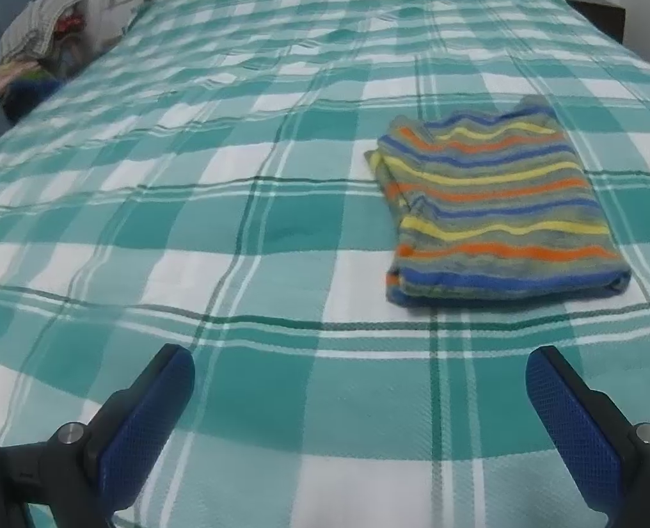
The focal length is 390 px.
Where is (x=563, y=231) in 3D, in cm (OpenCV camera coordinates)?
(18.2, -2.3, 26.4)

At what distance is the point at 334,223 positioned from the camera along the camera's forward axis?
347 mm

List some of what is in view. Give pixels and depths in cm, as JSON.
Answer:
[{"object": "bed", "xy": [301, 450], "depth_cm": 21.3}, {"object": "folded striped garment", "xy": [492, 208], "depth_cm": 29.8}]

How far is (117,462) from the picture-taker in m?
0.067

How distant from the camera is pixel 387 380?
0.236m

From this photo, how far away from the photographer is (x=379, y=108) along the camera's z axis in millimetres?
482

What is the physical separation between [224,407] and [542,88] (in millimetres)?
558

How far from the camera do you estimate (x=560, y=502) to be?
0.158 meters

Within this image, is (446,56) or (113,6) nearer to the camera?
(446,56)

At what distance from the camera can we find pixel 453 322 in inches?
10.06

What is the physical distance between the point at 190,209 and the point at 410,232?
0.774 feet

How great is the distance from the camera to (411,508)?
17.8cm

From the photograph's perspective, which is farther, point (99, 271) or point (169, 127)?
point (169, 127)

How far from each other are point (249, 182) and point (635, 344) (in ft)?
1.259

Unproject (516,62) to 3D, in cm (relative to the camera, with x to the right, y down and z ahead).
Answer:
(32.1, -34.0, 55.1)

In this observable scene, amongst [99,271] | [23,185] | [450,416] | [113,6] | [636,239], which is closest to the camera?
[450,416]

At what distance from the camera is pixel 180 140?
20.56 inches

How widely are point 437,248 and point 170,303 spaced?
215 millimetres
